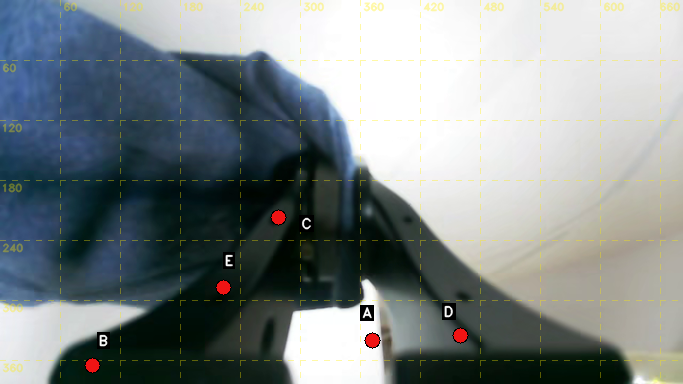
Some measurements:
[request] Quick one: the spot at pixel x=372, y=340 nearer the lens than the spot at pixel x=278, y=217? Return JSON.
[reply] {"result": false}
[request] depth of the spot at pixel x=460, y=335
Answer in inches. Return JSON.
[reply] {"result_in": 2.0}
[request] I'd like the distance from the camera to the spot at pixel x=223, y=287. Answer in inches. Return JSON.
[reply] {"result_in": 2.4}
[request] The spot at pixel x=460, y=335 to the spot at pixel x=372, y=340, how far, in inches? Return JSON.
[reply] {"result_in": 21.9}
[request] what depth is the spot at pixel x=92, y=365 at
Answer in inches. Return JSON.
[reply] {"result_in": 1.5}
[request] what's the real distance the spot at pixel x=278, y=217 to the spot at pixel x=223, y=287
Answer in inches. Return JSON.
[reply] {"result_in": 1.2}
